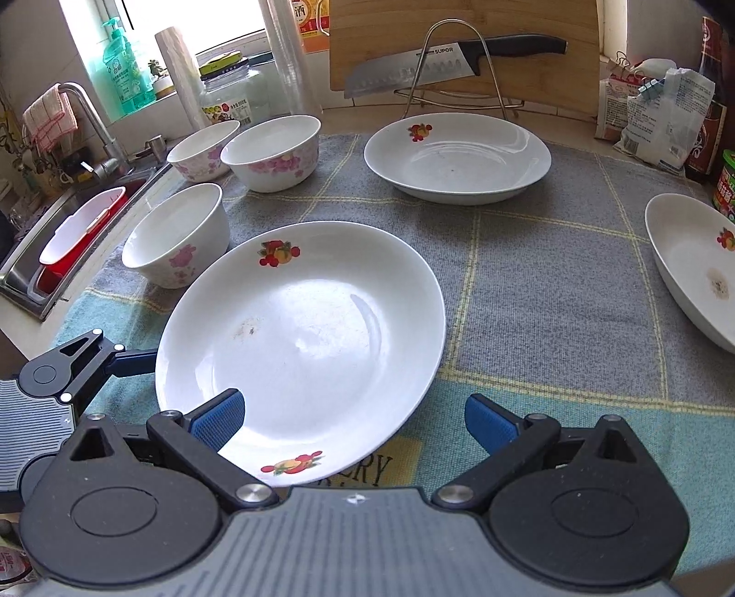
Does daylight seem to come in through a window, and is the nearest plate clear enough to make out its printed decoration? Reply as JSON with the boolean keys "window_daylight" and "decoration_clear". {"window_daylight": true, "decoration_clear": true}
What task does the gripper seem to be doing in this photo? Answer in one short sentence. It seems to be handling or arranging dishes on a kitchen counter.
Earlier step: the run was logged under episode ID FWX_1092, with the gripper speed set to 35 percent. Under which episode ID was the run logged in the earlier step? FWX_1092
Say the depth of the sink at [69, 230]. 50.2 centimetres
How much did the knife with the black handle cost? Can't tell from the photo
